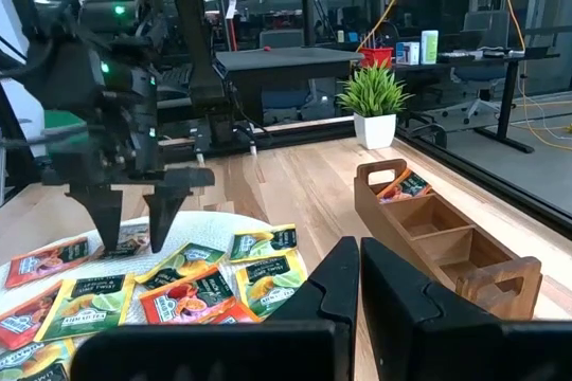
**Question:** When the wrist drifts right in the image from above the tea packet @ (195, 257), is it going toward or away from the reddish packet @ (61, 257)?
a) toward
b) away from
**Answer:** b

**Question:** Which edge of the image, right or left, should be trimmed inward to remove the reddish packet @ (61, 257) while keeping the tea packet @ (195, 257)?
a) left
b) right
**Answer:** a

